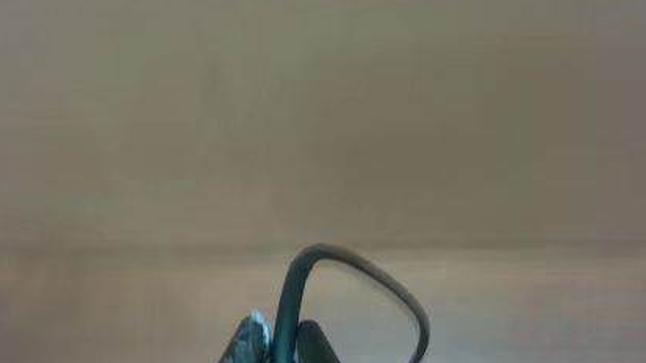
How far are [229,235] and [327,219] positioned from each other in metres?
0.13

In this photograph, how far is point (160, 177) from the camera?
1.840ft

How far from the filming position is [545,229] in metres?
0.61

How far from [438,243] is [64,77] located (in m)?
0.46

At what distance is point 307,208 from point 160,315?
0.23 metres

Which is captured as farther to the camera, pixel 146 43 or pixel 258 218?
pixel 258 218

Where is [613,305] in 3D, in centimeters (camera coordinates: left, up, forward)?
(-31.9, -13.6, 58.3)

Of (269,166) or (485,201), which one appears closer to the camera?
(269,166)

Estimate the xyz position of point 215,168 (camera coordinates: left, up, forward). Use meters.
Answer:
(0.118, 0.015, 0.546)

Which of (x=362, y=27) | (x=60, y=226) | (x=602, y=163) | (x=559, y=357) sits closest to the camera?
(x=362, y=27)

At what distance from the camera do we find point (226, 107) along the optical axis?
0.47m

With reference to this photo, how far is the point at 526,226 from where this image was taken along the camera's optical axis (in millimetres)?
611

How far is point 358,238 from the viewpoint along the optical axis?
2.104 ft

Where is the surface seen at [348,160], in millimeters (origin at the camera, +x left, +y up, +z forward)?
(-25, 22, 528)

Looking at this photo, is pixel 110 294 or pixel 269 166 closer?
pixel 269 166

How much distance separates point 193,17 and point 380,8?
0.487ft

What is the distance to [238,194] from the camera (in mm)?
580

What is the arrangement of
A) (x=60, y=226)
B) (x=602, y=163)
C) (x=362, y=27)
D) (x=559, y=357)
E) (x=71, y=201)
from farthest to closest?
(x=60, y=226) > (x=71, y=201) > (x=559, y=357) > (x=602, y=163) > (x=362, y=27)

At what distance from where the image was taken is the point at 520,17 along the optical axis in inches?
15.42

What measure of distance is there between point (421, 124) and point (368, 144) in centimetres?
5.7

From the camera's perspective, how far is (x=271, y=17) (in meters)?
0.40

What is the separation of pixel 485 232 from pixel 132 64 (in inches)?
17.29

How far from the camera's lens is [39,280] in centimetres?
68.0
